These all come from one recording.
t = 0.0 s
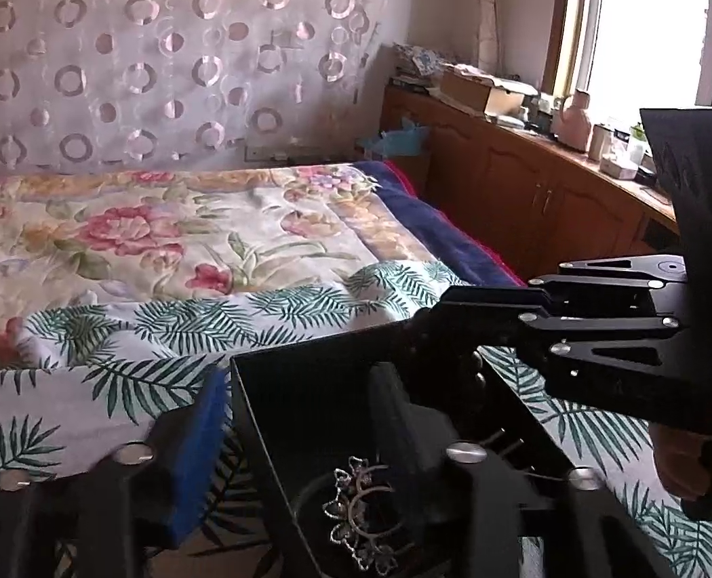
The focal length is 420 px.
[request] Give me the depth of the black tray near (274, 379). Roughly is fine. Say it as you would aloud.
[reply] two hundred five millimetres
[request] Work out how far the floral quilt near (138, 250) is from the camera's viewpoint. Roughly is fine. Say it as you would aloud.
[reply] eight hundred twenty-five millimetres
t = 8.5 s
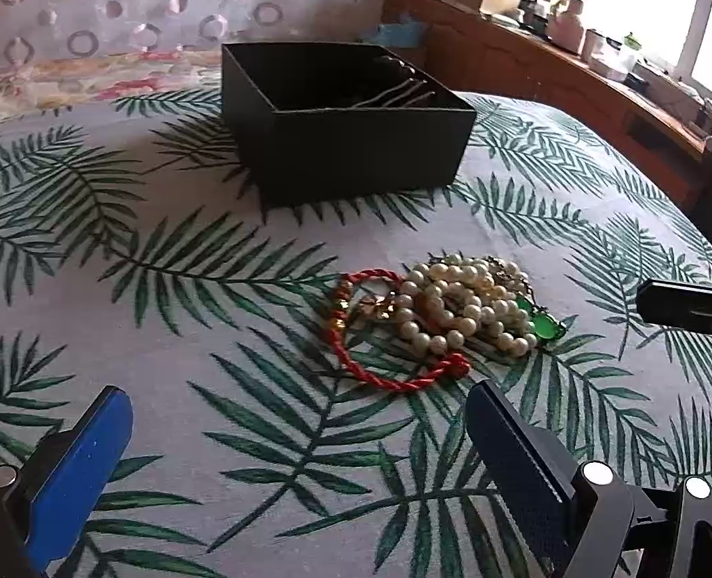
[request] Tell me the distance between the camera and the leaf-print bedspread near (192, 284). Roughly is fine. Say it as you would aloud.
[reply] one hundred seventy-three millimetres
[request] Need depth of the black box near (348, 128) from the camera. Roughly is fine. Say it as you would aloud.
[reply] one hundred ninety-seven millimetres
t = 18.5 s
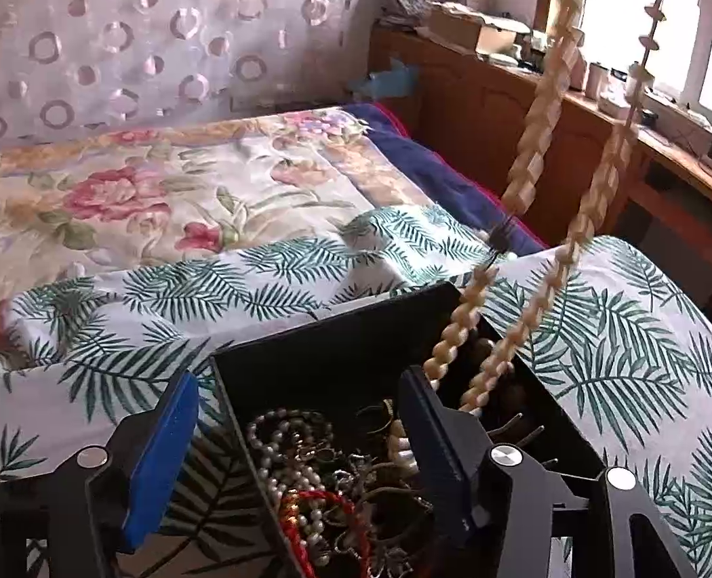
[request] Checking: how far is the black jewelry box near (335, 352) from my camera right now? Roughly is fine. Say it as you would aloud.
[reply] one hundred ninety-four millimetres
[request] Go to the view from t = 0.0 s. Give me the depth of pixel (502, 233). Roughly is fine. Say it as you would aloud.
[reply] one thousand six hundred fifteen millimetres
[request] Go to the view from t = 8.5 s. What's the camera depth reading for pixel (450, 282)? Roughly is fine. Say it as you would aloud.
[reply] one hundred ninety millimetres
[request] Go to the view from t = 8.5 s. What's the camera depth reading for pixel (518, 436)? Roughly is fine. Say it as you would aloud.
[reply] eighty-eight millimetres
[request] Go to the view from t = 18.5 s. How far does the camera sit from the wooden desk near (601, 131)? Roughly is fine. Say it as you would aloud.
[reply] one thousand one hundred six millimetres
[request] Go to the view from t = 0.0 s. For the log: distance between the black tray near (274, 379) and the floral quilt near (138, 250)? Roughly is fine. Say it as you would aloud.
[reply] seven hundred sixty-eight millimetres
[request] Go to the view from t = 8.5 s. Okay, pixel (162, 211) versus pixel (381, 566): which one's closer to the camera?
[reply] pixel (381, 566)
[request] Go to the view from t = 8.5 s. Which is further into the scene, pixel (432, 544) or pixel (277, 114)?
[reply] pixel (277, 114)
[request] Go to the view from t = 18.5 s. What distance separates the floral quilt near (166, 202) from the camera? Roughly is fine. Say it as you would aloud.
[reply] eight hundred twenty-eight millimetres
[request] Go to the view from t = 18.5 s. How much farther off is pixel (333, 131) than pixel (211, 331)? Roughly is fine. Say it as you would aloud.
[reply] six hundred fifty-one millimetres
